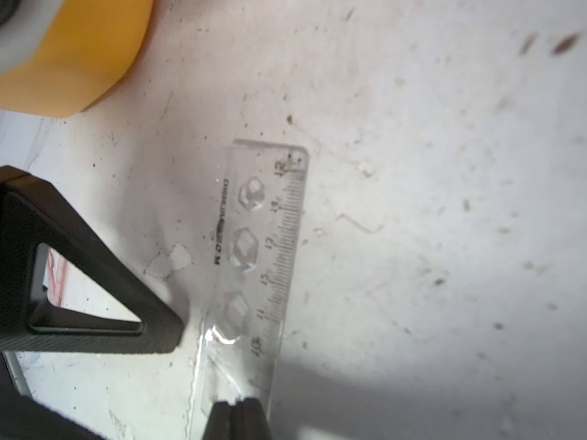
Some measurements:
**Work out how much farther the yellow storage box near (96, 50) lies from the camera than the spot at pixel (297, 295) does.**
4.0 cm

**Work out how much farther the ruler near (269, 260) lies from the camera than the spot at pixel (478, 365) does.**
3.1 cm

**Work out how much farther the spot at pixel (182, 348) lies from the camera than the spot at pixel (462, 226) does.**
5.3 cm

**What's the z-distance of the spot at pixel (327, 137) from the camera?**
8.8 cm

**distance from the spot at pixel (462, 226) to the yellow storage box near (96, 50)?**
15.2 cm

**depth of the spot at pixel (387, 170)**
7.8 cm

